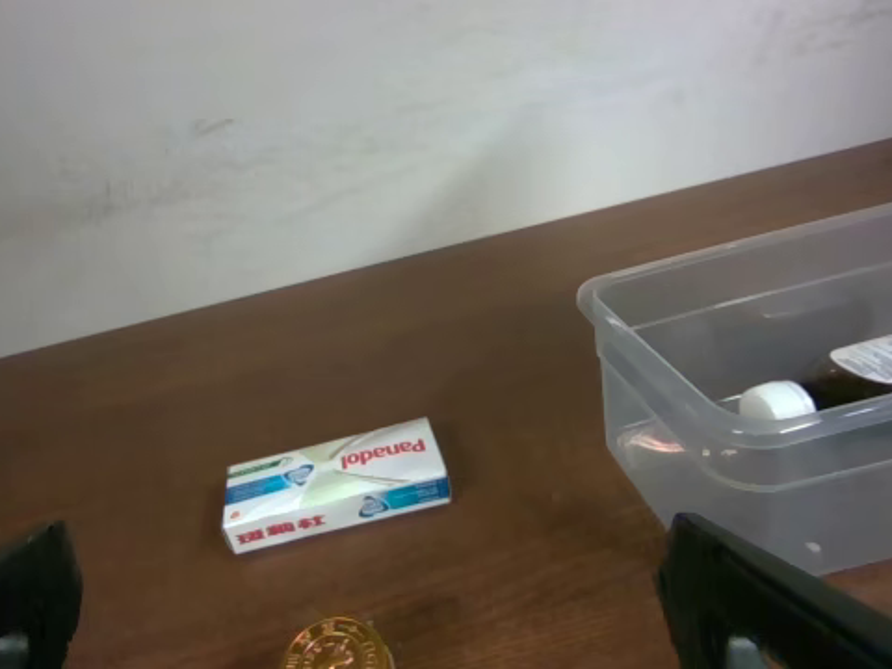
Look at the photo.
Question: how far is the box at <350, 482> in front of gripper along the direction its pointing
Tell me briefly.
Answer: 188 mm.

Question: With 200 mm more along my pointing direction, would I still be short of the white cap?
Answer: no

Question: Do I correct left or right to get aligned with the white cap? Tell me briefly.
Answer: That's right.

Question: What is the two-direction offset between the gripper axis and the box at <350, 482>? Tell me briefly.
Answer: It's 14 mm left and 142 mm down.

